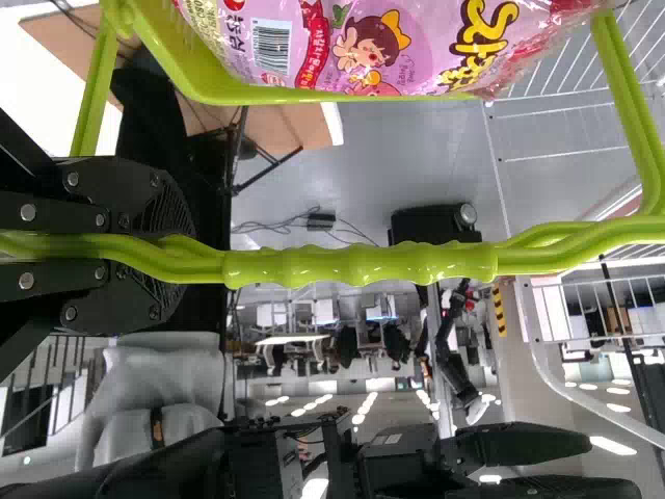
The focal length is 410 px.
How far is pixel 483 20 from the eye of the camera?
7.33 inches

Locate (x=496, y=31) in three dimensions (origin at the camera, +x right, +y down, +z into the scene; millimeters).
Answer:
(78, -101, 191)

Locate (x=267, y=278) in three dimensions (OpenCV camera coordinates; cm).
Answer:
(-2.5, 1.3, 15.7)

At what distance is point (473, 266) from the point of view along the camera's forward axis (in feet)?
0.505

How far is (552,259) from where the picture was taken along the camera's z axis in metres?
0.156

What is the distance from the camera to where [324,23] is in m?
0.202

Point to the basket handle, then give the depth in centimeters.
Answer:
(358, 267), 15.6 centimeters

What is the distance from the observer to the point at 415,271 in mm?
154

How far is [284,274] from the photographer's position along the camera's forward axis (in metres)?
0.156

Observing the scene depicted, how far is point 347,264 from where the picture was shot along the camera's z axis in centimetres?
15.6

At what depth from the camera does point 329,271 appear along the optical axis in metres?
0.157

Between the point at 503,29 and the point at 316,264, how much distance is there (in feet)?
0.468
